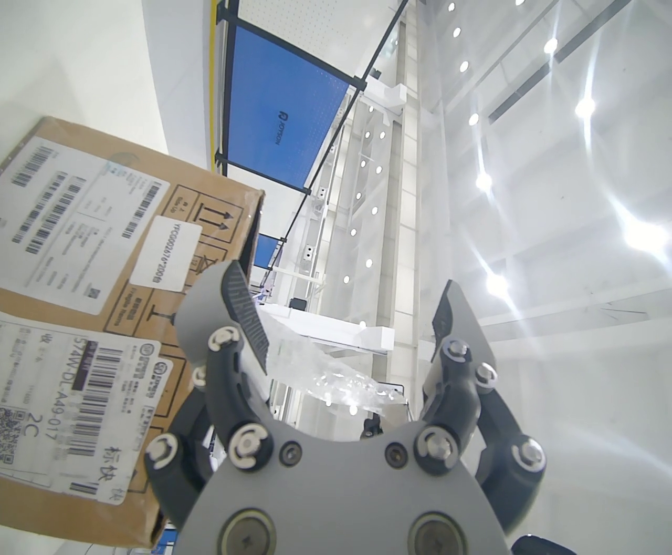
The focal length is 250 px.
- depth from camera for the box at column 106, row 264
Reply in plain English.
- The box at column 106, row 264 lies at roughly 131 millimeters from the camera.
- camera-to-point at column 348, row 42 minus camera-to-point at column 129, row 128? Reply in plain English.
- The point at column 348, row 42 is farther from the camera than the point at column 129, row 128 by 1480 millimeters.
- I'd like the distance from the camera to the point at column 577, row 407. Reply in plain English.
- From the lens, the point at column 577, row 407 is about 3104 millimeters away.
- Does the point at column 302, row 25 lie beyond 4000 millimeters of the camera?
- no
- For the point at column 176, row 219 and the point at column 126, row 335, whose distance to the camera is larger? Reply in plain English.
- Of the point at column 176, row 219 and the point at column 126, row 335, the one sitting further away is the point at column 176, row 219.
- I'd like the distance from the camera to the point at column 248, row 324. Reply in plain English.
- The camera sees the point at column 248, row 324 at a depth of 98 millimeters.
